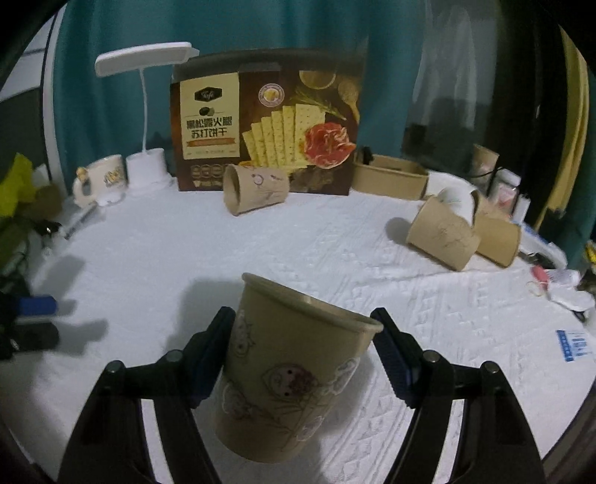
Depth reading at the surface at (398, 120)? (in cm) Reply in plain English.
40.3 cm from the camera.
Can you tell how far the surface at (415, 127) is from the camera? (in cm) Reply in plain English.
Depth: 80.3 cm.
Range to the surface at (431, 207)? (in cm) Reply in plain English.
23.8 cm from the camera.
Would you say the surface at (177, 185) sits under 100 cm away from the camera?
yes
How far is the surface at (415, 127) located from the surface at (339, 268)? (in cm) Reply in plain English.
Estimated: 90.6 cm.
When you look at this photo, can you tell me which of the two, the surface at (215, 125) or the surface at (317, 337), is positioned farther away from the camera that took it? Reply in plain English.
Farther: the surface at (215, 125)
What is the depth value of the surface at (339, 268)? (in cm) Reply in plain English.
Estimated at 24.6 cm.
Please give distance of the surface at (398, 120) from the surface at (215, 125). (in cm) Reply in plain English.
They're about 36.8 cm apart.
